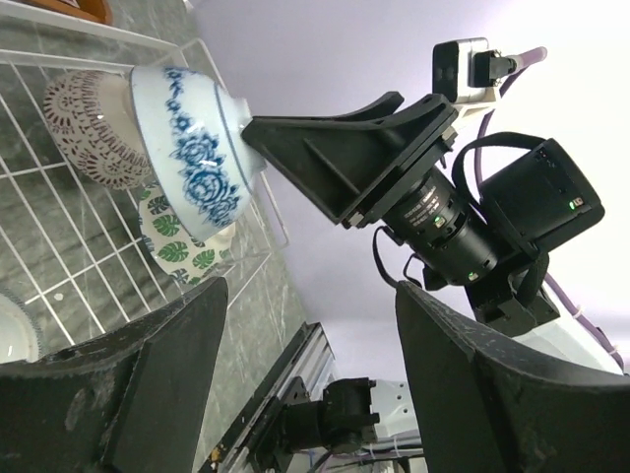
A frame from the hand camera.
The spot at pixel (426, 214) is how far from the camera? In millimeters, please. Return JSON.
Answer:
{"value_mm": 269}
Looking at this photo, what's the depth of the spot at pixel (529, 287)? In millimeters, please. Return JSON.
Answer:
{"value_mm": 299}
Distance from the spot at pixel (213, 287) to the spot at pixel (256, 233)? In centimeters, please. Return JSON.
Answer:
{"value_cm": 58.3}
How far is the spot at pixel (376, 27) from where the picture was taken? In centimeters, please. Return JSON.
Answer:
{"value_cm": 70.1}
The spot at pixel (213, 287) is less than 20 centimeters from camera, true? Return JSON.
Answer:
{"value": true}
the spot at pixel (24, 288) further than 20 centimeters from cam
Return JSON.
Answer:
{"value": true}
